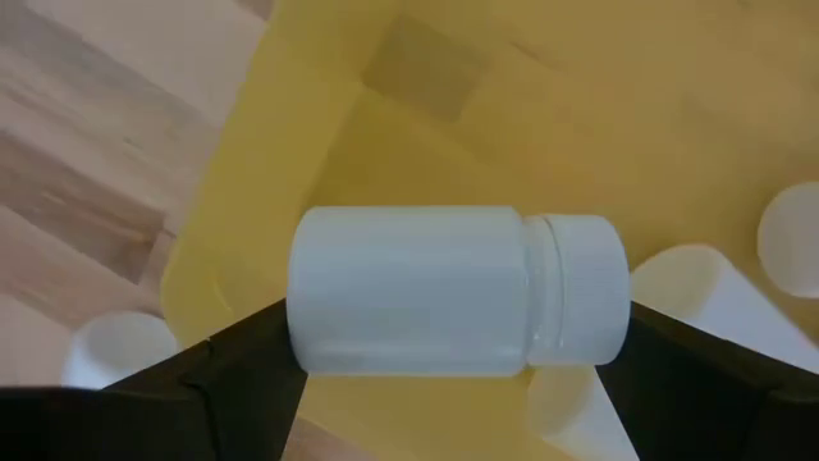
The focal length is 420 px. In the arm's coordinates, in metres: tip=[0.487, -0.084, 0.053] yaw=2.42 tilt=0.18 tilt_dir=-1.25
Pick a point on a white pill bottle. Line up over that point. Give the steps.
White pill bottle: at (456, 293)
Spot straight below the gripper: (451, 303)
Offset right in the picture ≈ 0.002 m
Offset up in the picture ≈ 0.013 m
Picture right, in the arm's axes = (cos(yaw), sin(yaw)) = (cos(2.42), sin(2.42)) = (-0.751, 0.661)
Picture up, in the arm's axes = (-sin(yaw), cos(yaw)) = (-0.661, -0.751)
Move = offset right * picture right + offset up * picture up = 0.002 * (-0.751, 0.661) + 0.013 * (-0.661, -0.751) = (-0.010, -0.008) m
Goal = tip + move = (0.487, -0.084) + (-0.010, -0.008) = (0.477, -0.092) m
Length of the move = sqrt((-0.010)^2 + (-0.008)^2) = 0.013 m
Already lined up (within 0.02 m)? 0.013 < 0.02, so yes
